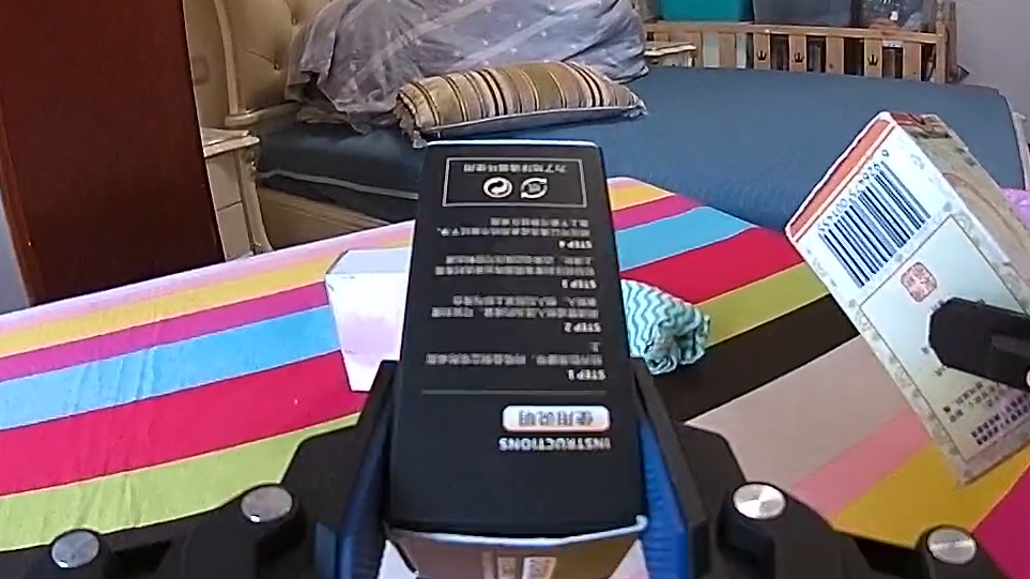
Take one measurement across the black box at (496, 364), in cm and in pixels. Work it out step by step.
Real span ≈ 3.8 cm
Endpoints: (398, 363), (632, 366)
Span in the image = √((632 - 398)² + (366 - 363)²) = 234 px
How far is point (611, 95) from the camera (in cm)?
156.2
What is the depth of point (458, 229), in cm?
12.5
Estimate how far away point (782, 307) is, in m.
0.373
